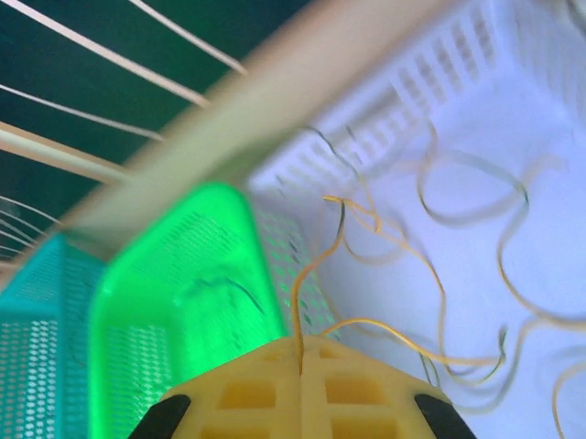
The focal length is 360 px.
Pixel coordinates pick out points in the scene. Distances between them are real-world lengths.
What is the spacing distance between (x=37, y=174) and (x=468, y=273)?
464 mm

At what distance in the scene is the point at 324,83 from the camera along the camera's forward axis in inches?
14.50

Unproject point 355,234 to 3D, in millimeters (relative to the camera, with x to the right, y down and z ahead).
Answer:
(60, 11, 344)

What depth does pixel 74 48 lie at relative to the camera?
28.7 cm

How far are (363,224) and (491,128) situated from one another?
0.132 meters

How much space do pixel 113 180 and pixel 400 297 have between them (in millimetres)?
368

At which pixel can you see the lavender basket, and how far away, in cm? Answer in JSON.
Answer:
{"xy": [439, 101], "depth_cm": 30.7}

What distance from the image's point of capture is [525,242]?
259 millimetres

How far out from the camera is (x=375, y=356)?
306 millimetres

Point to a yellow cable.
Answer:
(296,315)

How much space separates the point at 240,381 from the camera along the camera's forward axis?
7.1 cm

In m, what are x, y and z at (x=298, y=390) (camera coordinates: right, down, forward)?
(0.001, 0.030, 0.065)

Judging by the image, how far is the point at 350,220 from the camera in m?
0.350

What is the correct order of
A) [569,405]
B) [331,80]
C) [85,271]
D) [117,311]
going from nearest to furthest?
[569,405] < [331,80] < [117,311] < [85,271]

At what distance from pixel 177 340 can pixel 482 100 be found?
42.4 centimetres

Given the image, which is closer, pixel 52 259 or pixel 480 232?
pixel 480 232

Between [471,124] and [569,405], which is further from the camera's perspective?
[471,124]

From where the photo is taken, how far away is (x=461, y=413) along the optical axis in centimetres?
25.9

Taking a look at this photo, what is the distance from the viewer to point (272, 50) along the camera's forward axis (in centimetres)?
32.3
